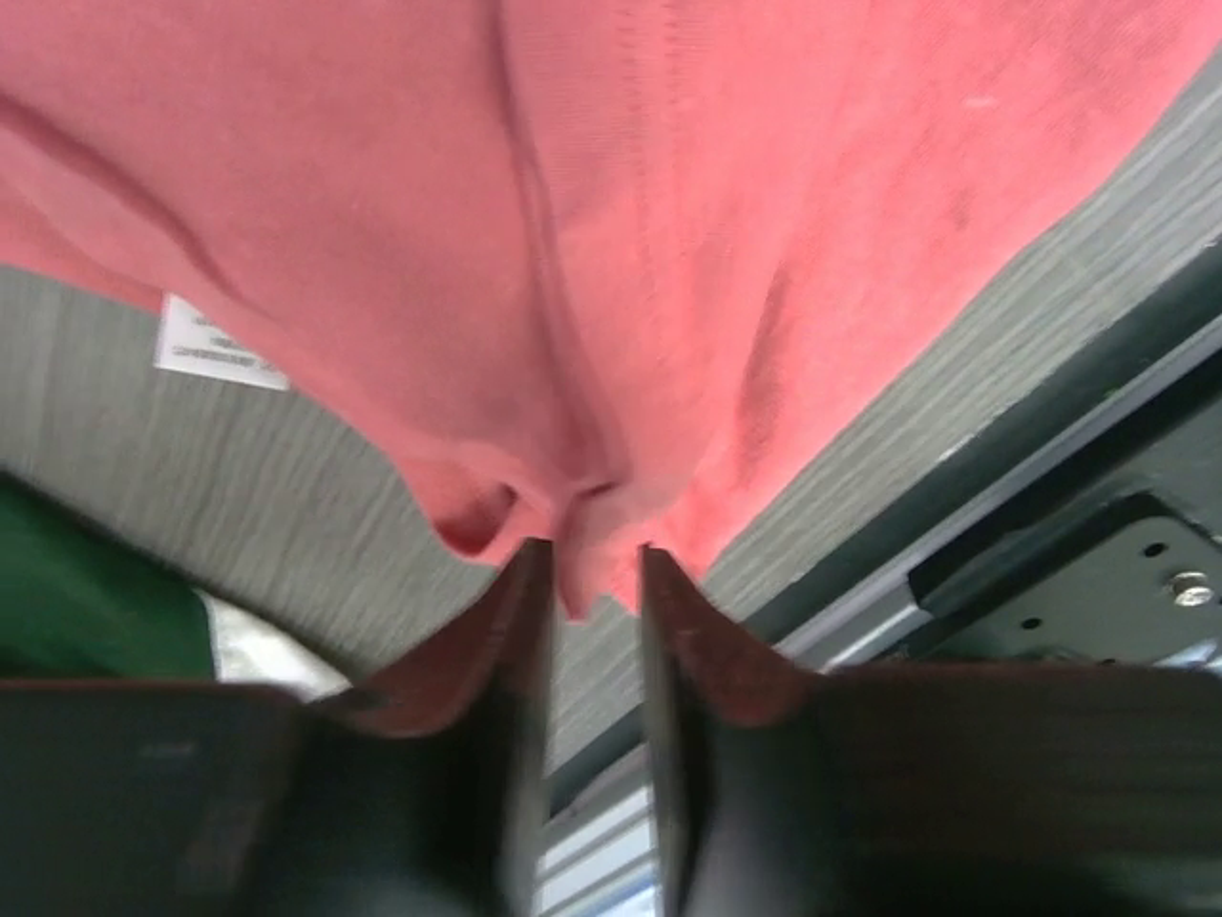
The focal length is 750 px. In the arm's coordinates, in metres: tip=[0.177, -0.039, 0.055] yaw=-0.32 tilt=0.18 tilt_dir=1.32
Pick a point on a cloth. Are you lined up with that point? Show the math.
Cloth: pixel (600, 256)
Where the gripper would land: (597, 495)
Error right in the picture ≈ 0.001 m
Error up in the picture ≈ 0.051 m
Picture right, in the arm's axes = (cos(yaw), sin(yaw)) = (cos(-0.32), sin(-0.32)) = (0.949, -0.315)
Picture up, in the arm's axes = (-sin(yaw), cos(yaw)) = (0.315, 0.949)
Move = error right · picture right + error up · picture up = 0.001 · (0.949, -0.315) + 0.051 · (0.315, 0.949) = (0.017, 0.048) m
Goal = tip + move = (0.177, -0.039) + (0.017, 0.048) = (0.194, 0.009) m
Length of the move = √(0.017² + 0.048²) = 0.051 m
Lined up (within 0.02 m)? 0.051 ≥ 0.02, so no
